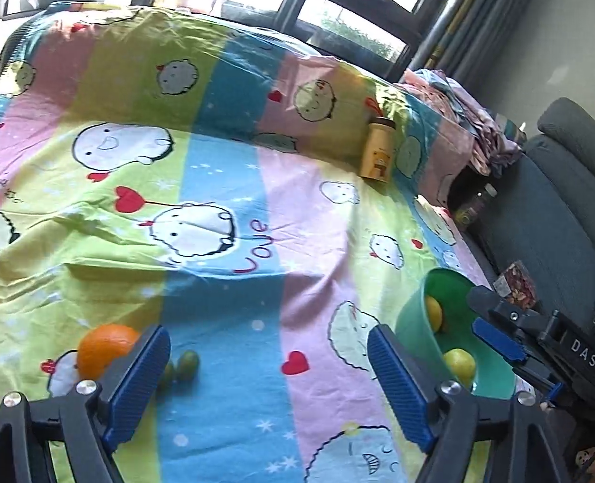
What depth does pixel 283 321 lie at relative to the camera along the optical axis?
28.6 cm

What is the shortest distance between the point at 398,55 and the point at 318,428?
1578mm

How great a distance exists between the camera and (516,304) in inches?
22.10

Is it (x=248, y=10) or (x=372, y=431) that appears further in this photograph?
(x=248, y=10)

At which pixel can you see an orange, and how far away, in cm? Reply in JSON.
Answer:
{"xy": [105, 348], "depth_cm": 15.5}

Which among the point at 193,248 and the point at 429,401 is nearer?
the point at 429,401

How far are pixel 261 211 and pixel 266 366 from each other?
0.20 meters

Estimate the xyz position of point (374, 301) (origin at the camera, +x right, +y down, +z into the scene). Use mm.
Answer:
(98, 75, 354)

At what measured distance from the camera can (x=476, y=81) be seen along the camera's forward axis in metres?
1.11

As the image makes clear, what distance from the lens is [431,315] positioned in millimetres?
328

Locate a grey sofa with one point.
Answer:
(575, 206)

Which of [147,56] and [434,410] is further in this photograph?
[147,56]

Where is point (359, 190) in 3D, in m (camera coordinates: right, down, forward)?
(0.118, -0.098, 0.539)

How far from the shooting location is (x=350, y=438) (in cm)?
21.0

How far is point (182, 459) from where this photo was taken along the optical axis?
16.2 cm

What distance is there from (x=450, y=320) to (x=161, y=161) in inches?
19.18

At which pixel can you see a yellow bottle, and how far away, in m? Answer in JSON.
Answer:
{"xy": [378, 149], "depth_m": 0.563}

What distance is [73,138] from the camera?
324 mm

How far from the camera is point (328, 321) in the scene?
0.29 meters

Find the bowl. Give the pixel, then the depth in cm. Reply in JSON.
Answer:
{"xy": [419, 320], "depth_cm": 28.1}

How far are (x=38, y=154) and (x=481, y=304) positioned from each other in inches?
19.98
